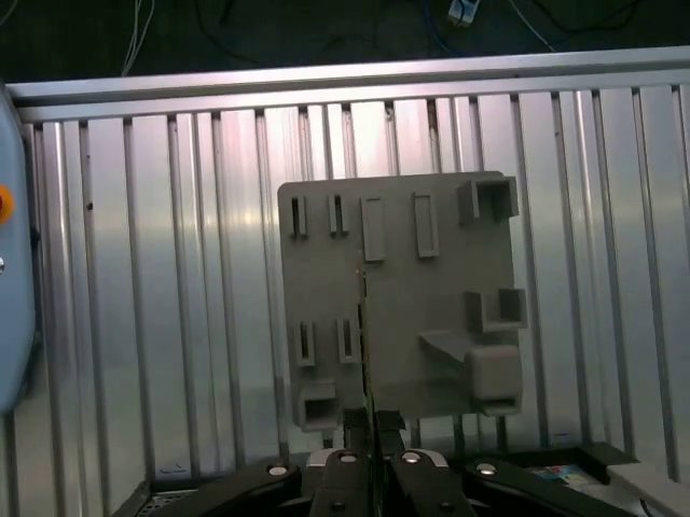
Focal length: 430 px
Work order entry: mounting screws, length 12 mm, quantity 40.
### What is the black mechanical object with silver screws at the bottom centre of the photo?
It appears to be the robot's gripper, or the gripper of a hand-held device.

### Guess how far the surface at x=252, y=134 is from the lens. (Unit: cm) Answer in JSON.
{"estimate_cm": 38.9}

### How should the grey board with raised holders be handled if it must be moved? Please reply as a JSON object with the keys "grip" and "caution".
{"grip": "Hold the flat base by its opposite edges.", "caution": "Do not lift it by the raised holders, as they may break."}

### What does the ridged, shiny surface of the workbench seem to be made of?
It seems to be made of metal, most likely aluminium.

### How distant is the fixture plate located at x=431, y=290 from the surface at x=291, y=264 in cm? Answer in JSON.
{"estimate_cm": 12.6}

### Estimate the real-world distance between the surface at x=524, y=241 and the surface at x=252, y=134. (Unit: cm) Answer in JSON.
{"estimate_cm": 26.9}

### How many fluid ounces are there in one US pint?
16 US fluid ounces

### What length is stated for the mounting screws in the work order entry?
The stated length of the mounting screws is 12 mm.

